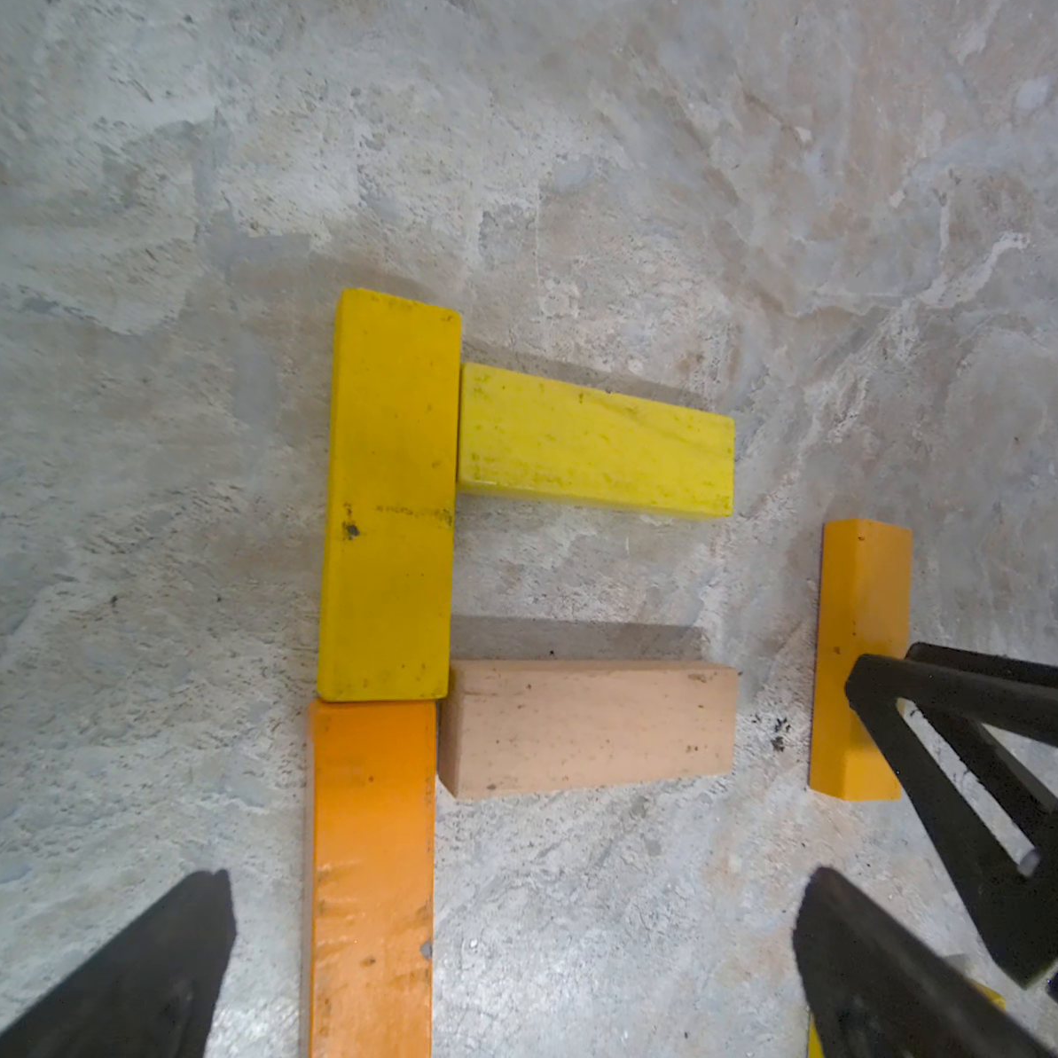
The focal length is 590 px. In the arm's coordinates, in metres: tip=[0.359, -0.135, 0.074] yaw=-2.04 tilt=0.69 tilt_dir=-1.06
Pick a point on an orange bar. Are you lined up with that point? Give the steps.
Orange bar: pixel (374, 741)
Spot straight below the gripper: (425, 799)
Error right in the image: about -0.012 m
Error up in the image: about 0.014 m
Image right, in the arm's axes = (cos(yaw), sin(yaw)) = (cos(-2.04), sin(-2.04)) = (-0.452, -0.892)
Image up, in the arm's axes = (-sin(yaw), cos(yaw)) = (0.892, -0.452)
Move = error right * image right + error up * image up = -0.012 * (-0.452, -0.892) + 0.014 * (0.892, -0.452) = (0.018, 0.004) m
Goal = tip + move = (0.359, -0.135) + (0.018, 0.004) = (0.377, -0.131) m
Distance to move = sqrt(0.018^2 + 0.004^2) = 0.018 m
Lined up (within 0.02 m)? 0.018 < 0.02, so yes
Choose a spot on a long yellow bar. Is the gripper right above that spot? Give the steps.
Long yellow bar: pixel (865, 550)
Spot straight below the gripper: (425, 799)
Error right in the image: about 0.150 m
Error up in the image: about 0.059 m
Image right, in the arm's axes = (cos(yaw), sin(yaw)) = (cos(-2.04), sin(-2.04)) = (-0.452, -0.892)
Image up, in the arm's axes = (-sin(yaw), cos(yaw)) = (0.892, -0.452)
Move = error right * image right + error up * image up = 0.150 * (-0.452, -0.892) + 0.059 * (0.892, -0.452) = (-0.015, -0.160) m
Goal = tip + move = (0.359, -0.135) + (-0.015, -0.160) = (0.344, -0.295) m
Distance to move = sqrt((-0.015)^2 + (-0.160)^2) = 0.161 m
Lined up (within 0.02 m)? 0.161 >= 0.02, so no
